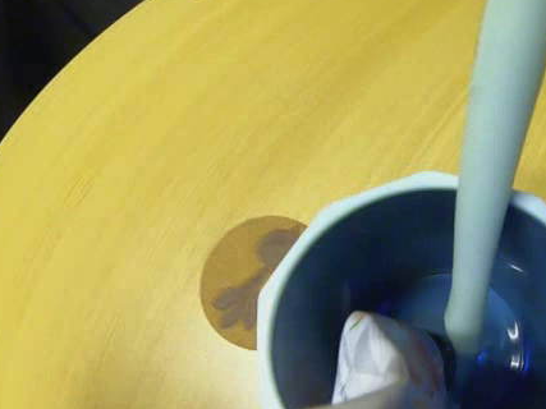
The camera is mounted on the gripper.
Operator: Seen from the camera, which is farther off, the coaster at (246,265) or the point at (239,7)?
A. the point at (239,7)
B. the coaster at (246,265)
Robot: A
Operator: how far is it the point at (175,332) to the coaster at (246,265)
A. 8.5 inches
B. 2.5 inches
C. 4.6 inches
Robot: B
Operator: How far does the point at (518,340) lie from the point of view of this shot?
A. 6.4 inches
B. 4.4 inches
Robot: B
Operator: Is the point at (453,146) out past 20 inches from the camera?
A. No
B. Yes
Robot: A
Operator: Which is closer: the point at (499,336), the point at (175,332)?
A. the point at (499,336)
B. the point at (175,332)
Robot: A
